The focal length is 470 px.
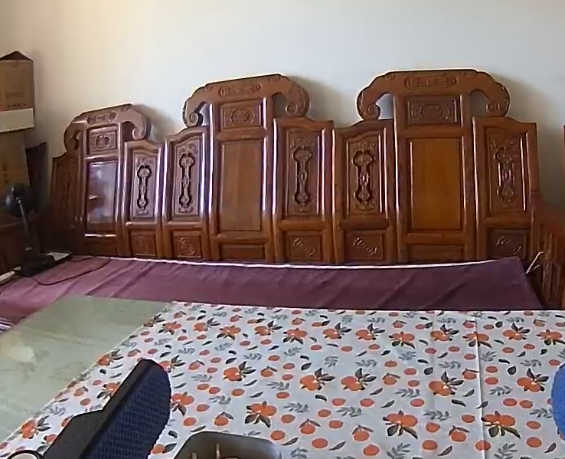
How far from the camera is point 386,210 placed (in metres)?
1.590

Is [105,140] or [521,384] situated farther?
[105,140]

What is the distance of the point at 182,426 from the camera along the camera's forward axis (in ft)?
2.150

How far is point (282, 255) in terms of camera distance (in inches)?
68.18

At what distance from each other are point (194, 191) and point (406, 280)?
923 mm

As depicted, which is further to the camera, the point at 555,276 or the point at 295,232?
the point at 295,232

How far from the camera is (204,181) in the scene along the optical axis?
6.062ft

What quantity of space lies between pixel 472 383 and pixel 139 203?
5.336ft

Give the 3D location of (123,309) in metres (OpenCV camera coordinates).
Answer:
(-0.399, 0.195, 1.116)

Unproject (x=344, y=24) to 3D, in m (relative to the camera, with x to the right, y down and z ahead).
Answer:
(0.205, -0.750, 1.605)

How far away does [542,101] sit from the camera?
1412mm

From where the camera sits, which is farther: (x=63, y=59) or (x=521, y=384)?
(x=63, y=59)

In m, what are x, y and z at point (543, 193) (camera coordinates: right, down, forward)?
(0.915, -0.131, 1.478)

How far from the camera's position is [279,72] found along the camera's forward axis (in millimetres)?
1733

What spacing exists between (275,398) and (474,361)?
0.338m

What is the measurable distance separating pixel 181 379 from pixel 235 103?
123.7 centimetres

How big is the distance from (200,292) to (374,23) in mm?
1110

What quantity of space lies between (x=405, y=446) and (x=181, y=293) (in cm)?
107.0

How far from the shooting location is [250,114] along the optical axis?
1760mm

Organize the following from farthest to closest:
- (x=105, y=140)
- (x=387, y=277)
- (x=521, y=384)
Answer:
(x=105, y=140)
(x=387, y=277)
(x=521, y=384)

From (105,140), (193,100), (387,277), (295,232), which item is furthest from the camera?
(105,140)

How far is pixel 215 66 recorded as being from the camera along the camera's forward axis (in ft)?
5.959

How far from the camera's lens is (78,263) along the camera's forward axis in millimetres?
1964
